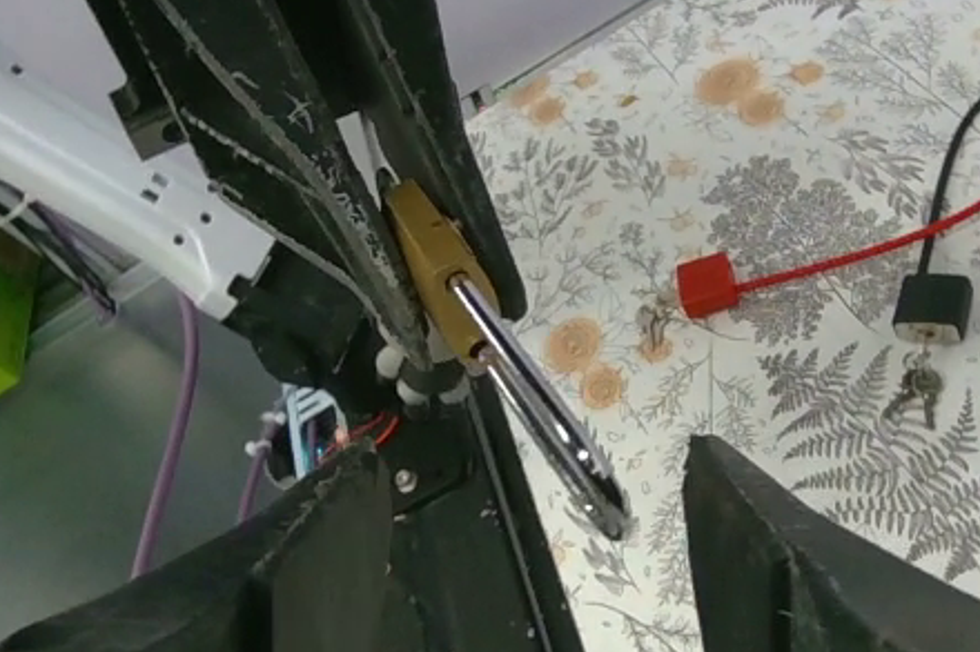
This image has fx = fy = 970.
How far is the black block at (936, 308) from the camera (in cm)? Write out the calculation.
Physical size ≈ 3.5 cm
Endpoints: (897, 305), (970, 311)
Size in pixels = √((970 - 897)² + (311 - 305)²) = 73 px
Distance from the camera = focal length × physical size / size in pixels = 970 × 3.5 / 73 = 46.5 cm
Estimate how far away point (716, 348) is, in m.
0.551
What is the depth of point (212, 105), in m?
0.200
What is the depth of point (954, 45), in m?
0.594
